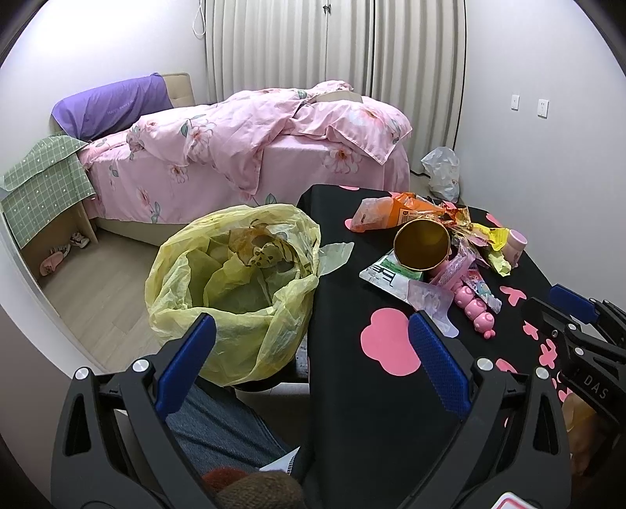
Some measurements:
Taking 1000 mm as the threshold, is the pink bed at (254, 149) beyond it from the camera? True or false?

False.

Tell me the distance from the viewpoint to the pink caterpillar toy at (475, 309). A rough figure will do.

Approximately 254 mm.

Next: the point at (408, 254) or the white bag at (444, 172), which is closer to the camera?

The point at (408, 254), it seems.

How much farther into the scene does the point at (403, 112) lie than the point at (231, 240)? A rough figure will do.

Close to 1504 mm.

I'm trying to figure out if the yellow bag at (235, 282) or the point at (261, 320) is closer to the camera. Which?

The point at (261, 320).

